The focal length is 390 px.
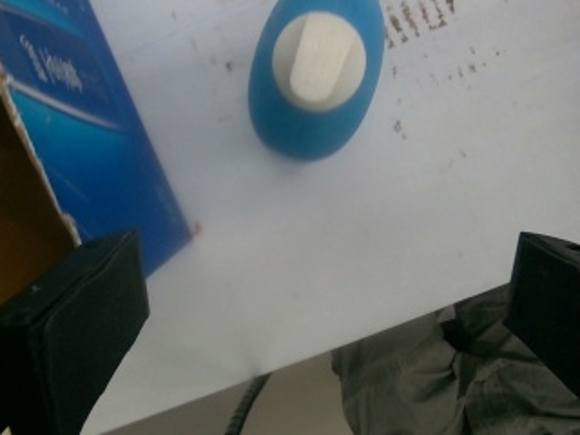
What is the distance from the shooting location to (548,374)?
1.532 feet

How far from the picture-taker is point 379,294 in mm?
346

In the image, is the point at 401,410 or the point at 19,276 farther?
the point at 401,410

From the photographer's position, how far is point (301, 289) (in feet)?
1.13

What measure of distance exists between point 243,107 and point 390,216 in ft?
0.50

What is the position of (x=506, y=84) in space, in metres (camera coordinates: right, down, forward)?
(0.176, -0.108, 0.320)

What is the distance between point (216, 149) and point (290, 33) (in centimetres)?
20.1

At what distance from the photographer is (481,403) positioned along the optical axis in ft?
1.57

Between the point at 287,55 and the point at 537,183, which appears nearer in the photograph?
the point at 287,55

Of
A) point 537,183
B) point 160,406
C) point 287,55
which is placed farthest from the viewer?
point 160,406

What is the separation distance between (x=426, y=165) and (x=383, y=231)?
2.57 inches

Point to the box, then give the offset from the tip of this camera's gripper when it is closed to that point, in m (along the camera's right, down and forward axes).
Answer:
[73, 127], offset (-0.121, -0.055, 0.090)

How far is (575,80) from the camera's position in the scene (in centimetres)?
32.1

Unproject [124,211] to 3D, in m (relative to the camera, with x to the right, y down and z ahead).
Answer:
(-0.097, -0.004, 0.229)

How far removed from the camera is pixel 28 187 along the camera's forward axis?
0.29 meters

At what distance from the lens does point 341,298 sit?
34.6 centimetres

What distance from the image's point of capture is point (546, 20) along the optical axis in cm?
31.3

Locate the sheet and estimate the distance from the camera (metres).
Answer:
(444,182), 0.332 metres

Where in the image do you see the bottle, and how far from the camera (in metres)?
[312,100], 0.130 metres

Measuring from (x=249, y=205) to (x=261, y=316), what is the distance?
3.89 inches
